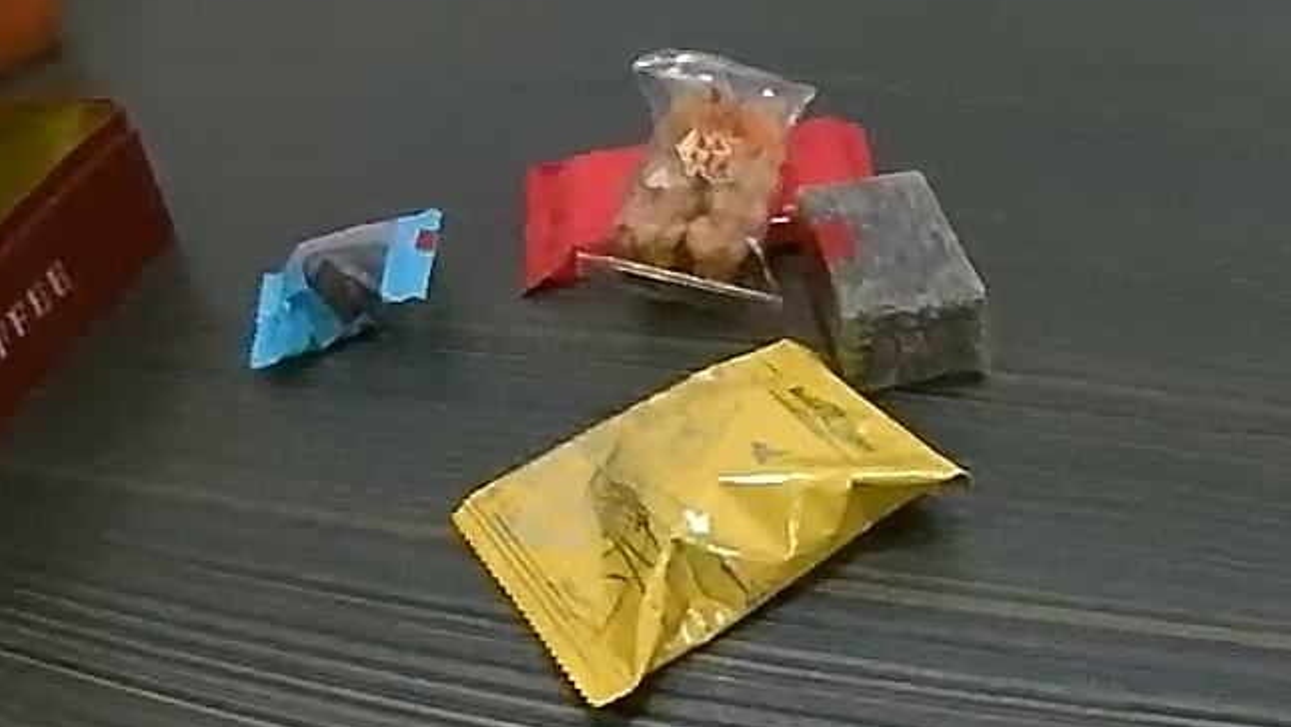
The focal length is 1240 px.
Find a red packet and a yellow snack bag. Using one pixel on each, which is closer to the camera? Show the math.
Red packet: pixel (577, 197), depth ≈ 35.6 cm
Yellow snack bag: pixel (633, 539), depth ≈ 25.5 cm
Compare the depths: 25.5 < 35.6
Closer to the camera: yellow snack bag
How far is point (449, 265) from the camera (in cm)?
36.0
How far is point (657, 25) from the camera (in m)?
0.47
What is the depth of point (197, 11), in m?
0.55
